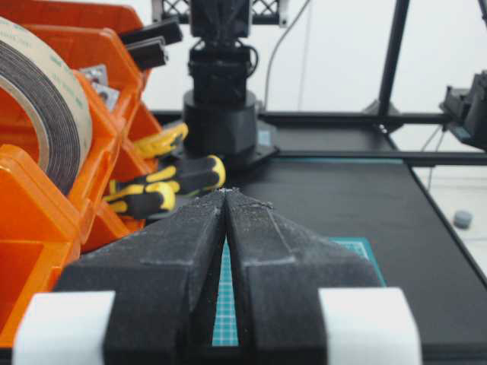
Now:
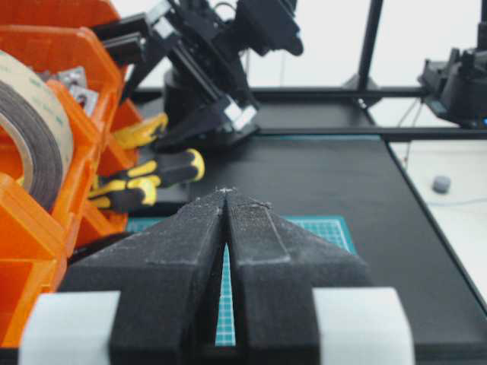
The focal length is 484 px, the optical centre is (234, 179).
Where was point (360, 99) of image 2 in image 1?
[381, 125]
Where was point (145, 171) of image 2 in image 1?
[164, 176]
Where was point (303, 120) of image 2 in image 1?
[324, 144]
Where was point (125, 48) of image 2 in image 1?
[148, 49]
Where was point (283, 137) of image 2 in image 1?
[303, 159]
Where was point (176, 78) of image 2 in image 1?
[196, 97]
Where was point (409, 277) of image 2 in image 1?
[437, 301]
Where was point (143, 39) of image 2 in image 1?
[166, 46]
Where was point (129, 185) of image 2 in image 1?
[148, 189]
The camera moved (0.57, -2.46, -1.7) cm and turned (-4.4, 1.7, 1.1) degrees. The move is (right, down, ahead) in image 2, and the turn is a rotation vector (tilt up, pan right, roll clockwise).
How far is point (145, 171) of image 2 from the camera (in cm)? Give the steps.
Same point in image 1: (164, 176)
Lens distortion: small
With the camera's turn undone = (164, 176) rotated by (4.4, -1.7, -1.1) degrees = (149, 140)
Parallax in y = 140 − 171 = -31 px
Pixels from centre = 140 − 179 = -39 px
Depth = (focal length × move down − pixels from centre × move ahead) / parallax = (484 × (-2.46) − (-39) × (-1.7)) / (-31) = (-1190.64 − 66.3) / (-31) = -1256.94 / (-31) = 40.5 cm
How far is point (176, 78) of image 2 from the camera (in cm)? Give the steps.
Same point in image 1: (196, 97)
Lens distortion: small
With the camera's turn undone = (196, 97) rotated by (4.4, -1.7, -1.1) degrees = (179, 59)
Parallax in y = 59 − 78 = -19 px
Pixels from centre = 59 − 179 = -120 px
Depth = (focal length × move down − pixels from centre × move ahead) / parallax = (484 × (-2.46) − (-120) × (-1.7)) / (-19) = (-1190.64 − 204) / (-19) = -1394.64 / (-19) = 73.4 cm
